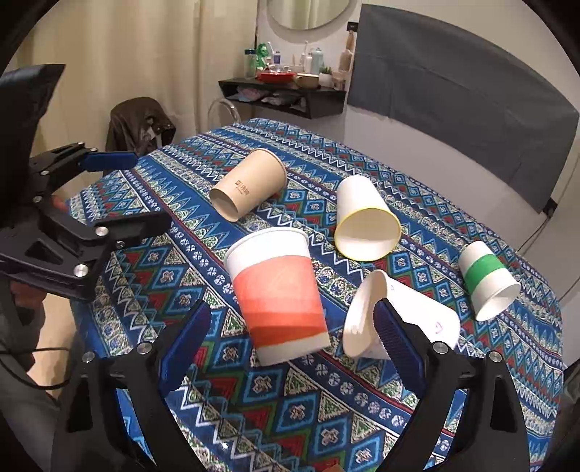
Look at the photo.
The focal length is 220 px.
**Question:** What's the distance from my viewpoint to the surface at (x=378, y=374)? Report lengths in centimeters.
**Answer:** approx. 16.2 cm

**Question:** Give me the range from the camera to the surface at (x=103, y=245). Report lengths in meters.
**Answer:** approx. 0.083 m

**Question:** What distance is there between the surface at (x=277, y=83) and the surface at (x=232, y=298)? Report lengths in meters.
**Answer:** approx. 1.067 m

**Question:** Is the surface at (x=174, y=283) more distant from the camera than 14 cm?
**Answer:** yes

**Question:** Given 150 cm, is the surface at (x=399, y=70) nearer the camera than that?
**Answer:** yes

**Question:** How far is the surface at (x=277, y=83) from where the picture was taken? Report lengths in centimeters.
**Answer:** approx. 88.7 cm

